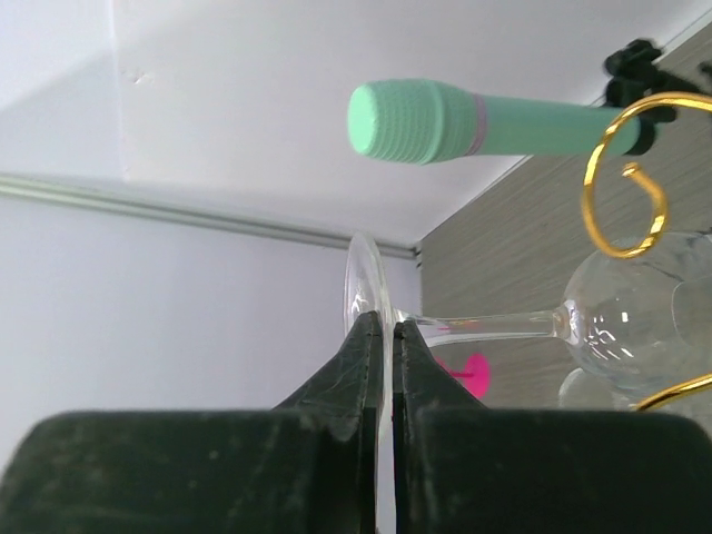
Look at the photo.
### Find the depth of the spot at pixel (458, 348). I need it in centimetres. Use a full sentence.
The range from the camera to the spot at pixel (458, 348) is 85.5cm.

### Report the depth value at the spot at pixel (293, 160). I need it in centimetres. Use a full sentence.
From the lens, the spot at pixel (293, 160) is about 80.9cm away.

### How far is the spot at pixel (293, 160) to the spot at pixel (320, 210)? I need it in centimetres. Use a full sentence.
distance from the spot at pixel (293, 160) to the spot at pixel (320, 210) is roughly 18.3cm

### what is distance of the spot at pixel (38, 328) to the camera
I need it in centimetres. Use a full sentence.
In camera coordinates, the spot at pixel (38, 328) has a depth of 84.3cm.

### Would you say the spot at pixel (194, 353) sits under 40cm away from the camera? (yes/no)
no

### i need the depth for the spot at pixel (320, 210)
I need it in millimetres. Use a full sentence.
The camera sees the spot at pixel (320, 210) at a depth of 977mm.

